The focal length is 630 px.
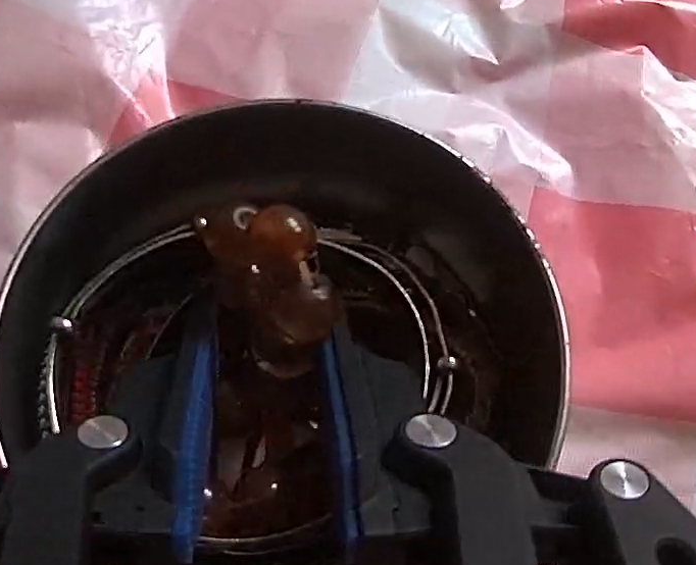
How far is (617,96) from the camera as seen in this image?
165 millimetres

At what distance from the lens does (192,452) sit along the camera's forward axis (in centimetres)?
8.0

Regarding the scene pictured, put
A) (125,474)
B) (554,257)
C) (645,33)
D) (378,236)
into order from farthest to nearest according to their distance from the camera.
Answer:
(645,33) → (554,257) → (378,236) → (125,474)

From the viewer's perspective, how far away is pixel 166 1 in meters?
0.170

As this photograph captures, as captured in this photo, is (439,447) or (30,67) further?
(30,67)

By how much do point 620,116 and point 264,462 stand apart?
13.2 cm

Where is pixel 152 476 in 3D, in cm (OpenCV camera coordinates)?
(-2.5, 2.6, 7.7)

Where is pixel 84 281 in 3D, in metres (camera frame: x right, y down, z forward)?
(-0.049, 0.001, 0.111)

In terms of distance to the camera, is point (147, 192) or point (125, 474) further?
point (147, 192)

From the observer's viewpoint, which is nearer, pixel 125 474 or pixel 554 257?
pixel 125 474

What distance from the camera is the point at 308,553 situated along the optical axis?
3.71 inches

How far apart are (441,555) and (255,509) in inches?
1.59

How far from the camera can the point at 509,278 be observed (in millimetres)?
109

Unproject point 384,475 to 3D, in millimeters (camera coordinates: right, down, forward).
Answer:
(5, 25, 80)

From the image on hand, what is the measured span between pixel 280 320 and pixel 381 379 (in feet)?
0.063

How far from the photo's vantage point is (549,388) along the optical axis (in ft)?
0.324

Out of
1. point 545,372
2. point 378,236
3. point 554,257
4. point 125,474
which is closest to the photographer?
point 125,474

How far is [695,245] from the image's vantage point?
5.59 inches

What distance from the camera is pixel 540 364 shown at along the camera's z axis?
4.00 inches

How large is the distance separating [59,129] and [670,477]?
0.575 ft

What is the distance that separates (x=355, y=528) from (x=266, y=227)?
0.051 meters

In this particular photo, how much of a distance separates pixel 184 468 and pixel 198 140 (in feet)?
0.208

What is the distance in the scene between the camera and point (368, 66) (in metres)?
0.170
